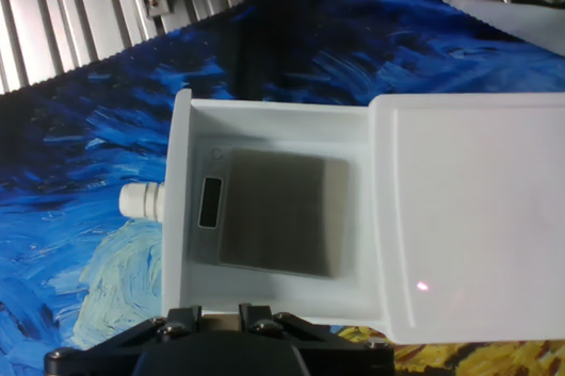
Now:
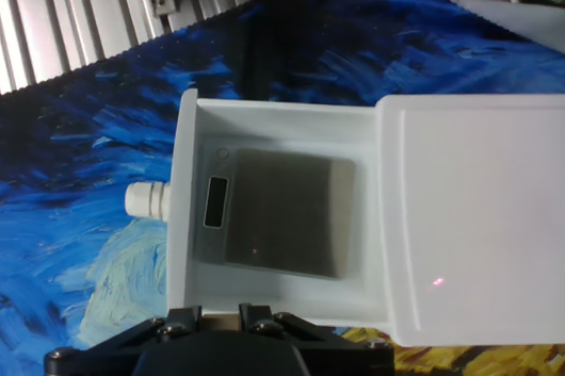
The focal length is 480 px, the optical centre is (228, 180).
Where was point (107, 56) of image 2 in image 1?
[100, 58]
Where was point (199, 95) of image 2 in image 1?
[193, 96]
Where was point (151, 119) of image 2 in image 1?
[145, 120]
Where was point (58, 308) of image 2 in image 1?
[51, 311]
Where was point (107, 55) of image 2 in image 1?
[100, 57]
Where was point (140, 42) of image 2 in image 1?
[133, 43]
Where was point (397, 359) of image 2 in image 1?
[395, 359]
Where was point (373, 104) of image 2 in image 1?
[366, 104]
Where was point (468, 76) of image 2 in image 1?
[460, 75]
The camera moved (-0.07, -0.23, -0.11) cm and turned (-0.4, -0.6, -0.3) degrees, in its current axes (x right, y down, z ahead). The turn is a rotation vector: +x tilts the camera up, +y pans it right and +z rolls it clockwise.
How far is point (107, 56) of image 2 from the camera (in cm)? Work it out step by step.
Same point in image 1: (100, 58)
Lens distortion: small
With the camera's turn undone = (100, 58) rotated by (0.4, 0.6, 0.3) degrees = (106, 54)
Shift in y = 54 - 56 = -2 px, too small to triangulate
Estimated depth ~ 53.4 cm
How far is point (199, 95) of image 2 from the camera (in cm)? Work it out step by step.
Same point in image 1: (193, 96)
Lens distortion: small
With the camera's turn undone = (193, 96) rotated by (0.4, 0.6, 0.3) degrees = (198, 92)
Shift in y = 92 - 95 = -3 px, too small to triangulate
Estimated depth ~ 52.9 cm
